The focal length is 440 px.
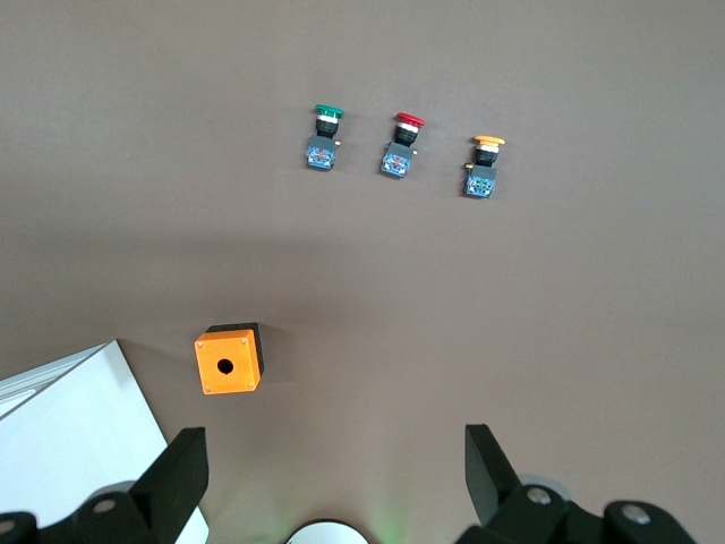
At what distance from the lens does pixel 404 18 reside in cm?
54.6

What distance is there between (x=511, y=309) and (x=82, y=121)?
0.639 metres

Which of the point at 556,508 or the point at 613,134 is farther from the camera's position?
the point at 613,134

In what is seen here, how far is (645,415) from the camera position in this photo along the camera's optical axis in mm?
670

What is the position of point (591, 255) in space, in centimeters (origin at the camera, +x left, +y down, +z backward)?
(-32.0, -2.6, -61.5)

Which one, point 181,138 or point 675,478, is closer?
point 181,138

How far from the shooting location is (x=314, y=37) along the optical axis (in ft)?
1.809

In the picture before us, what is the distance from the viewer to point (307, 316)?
63.2 cm

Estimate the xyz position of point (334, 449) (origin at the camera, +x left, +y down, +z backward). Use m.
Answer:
(0.047, 0.273, -0.679)

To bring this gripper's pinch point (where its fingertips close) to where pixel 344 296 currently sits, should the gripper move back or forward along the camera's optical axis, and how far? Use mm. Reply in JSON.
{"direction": "forward", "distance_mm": 462}

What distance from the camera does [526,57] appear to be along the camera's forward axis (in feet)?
1.828

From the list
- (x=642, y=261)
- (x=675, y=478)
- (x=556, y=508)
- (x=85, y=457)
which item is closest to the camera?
(x=556, y=508)

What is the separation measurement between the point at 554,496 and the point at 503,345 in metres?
0.566

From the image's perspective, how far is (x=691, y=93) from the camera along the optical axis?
1.861 feet

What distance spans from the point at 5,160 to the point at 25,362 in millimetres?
290

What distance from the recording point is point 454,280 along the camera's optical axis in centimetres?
62.2

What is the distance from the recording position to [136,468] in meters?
0.582

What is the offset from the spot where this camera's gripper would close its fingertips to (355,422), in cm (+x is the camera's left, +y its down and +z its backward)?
(0.5, 16.7, -50.5)

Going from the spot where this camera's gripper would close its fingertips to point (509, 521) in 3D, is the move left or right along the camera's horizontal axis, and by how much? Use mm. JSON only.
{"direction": "right", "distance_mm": 43}

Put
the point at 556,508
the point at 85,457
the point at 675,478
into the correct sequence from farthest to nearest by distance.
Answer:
the point at 675,478 → the point at 85,457 → the point at 556,508

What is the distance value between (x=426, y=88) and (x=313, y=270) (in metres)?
0.284

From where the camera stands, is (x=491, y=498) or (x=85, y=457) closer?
(x=491, y=498)

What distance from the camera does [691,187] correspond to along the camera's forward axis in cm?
59.4

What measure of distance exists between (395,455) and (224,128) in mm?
539

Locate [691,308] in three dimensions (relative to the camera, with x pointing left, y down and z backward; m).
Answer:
(-0.475, 0.051, -0.632)

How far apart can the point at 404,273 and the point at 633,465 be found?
19.06 inches

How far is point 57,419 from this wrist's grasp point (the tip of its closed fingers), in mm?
465
